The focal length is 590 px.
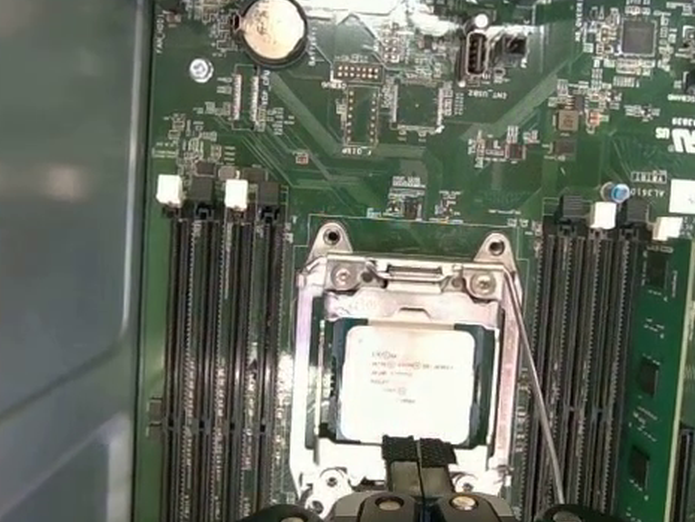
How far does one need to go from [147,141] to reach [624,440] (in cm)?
19.3

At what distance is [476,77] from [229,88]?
8.2cm

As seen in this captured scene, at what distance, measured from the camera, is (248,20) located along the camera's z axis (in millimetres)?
191

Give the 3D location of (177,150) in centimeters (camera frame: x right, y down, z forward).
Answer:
(-5.7, -3.7, 20.1)

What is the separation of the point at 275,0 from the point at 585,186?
12.1 centimetres

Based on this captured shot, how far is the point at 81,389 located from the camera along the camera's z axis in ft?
0.57

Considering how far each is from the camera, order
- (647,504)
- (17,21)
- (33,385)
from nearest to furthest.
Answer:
(17,21)
(33,385)
(647,504)

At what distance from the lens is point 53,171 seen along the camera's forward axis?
5.80 inches

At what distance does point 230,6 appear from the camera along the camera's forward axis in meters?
0.20

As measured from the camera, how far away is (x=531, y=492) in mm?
209

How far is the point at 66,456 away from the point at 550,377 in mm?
153

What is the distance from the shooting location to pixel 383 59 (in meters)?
0.20

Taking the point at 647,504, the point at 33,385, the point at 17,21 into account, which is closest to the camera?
the point at 17,21

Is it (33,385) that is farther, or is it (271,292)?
(271,292)

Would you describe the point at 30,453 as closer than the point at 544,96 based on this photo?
Yes

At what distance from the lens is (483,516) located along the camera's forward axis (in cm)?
11.0

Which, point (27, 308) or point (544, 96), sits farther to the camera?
point (544, 96)

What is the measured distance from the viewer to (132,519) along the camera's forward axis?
0.22 metres

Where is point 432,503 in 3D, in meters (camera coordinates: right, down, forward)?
(0.018, 0.050, 0.122)

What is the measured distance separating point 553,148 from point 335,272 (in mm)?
86

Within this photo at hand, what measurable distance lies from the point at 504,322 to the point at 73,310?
13.3cm

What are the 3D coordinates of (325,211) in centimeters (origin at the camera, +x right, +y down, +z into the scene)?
(-0.7, -1.7, 20.2)

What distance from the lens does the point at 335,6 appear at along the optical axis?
0.20m
